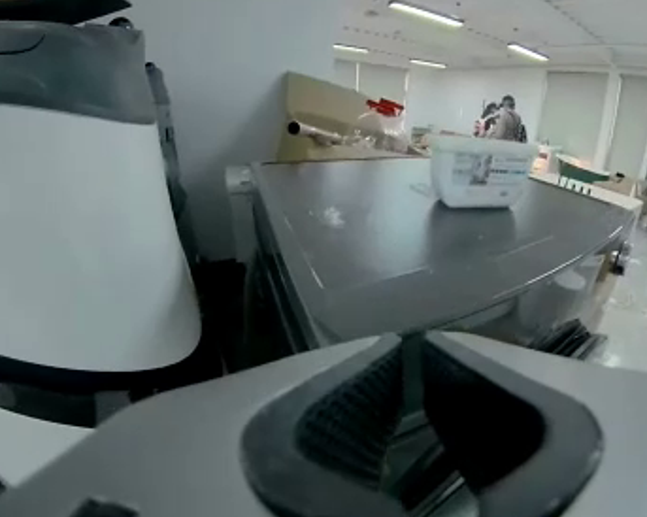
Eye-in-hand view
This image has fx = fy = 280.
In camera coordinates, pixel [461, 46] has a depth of 130 in.
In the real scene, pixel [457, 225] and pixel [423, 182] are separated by 8 in, point to point.
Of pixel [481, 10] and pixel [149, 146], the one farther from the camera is pixel [481, 10].
